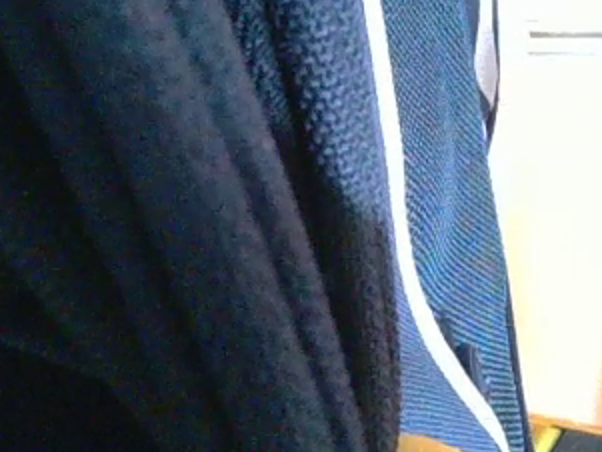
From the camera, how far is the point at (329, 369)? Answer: Around 0.061 meters.
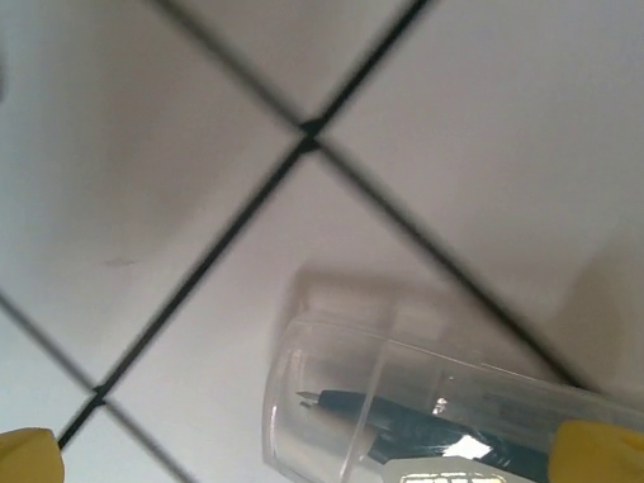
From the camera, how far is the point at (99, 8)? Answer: Around 0.116 meters.
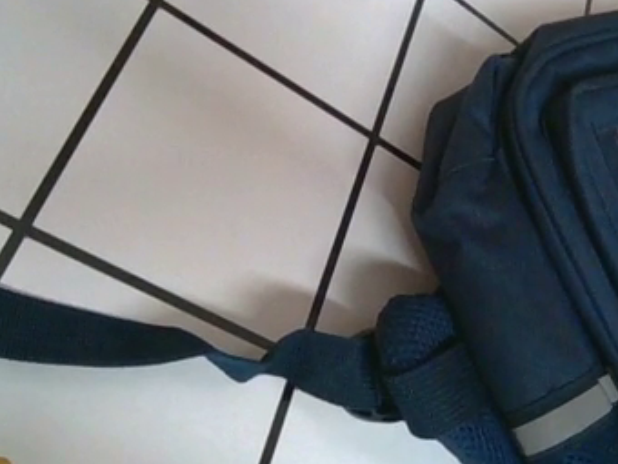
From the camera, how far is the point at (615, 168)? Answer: Around 0.276 meters.
